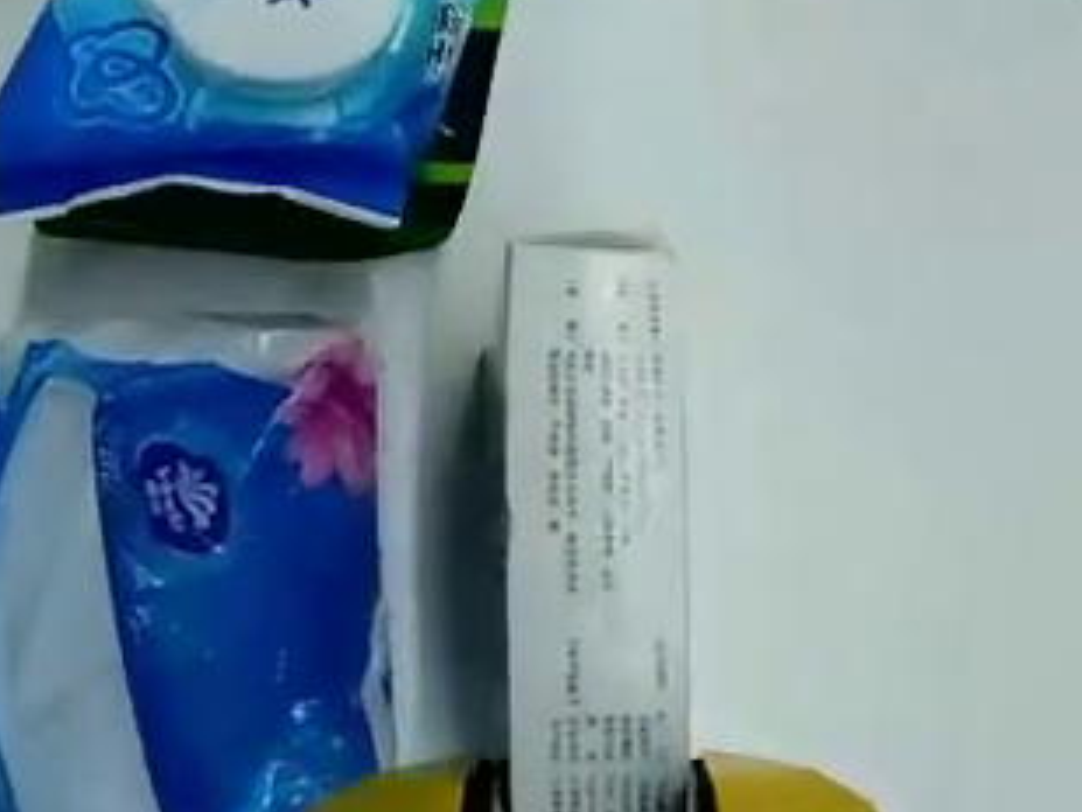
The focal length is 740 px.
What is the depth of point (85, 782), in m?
0.088
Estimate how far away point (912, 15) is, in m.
0.213
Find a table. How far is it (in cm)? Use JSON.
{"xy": [936, 313], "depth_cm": 19.4}
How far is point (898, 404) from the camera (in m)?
0.187
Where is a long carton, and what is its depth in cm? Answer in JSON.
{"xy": [597, 593], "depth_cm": 10.6}
